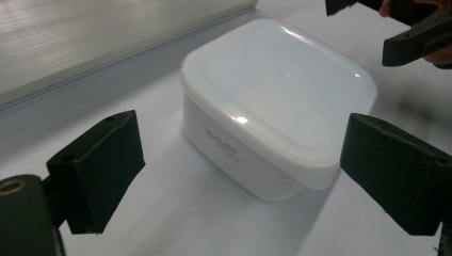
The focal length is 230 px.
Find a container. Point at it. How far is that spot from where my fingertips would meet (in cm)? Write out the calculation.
Where the fingertips would meet: pixel (246, 132), depth ≈ 11.2 cm
Container: pixel (277, 101), depth ≈ 13.8 cm
Forward = object depth − fingertip depth = 13.8 − 11.2 = 2.6 cm
Right of the fingertips ≈ 2.1 cm
Down from the fingertips ≈ -1.8 cm
Straight-line distance = √(forward² + right² + down²) = √(2.6² + 2.1² + (-1.8)²) = 3.8 cm
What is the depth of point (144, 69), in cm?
22.5
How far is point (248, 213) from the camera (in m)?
0.159
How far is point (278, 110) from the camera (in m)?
0.134
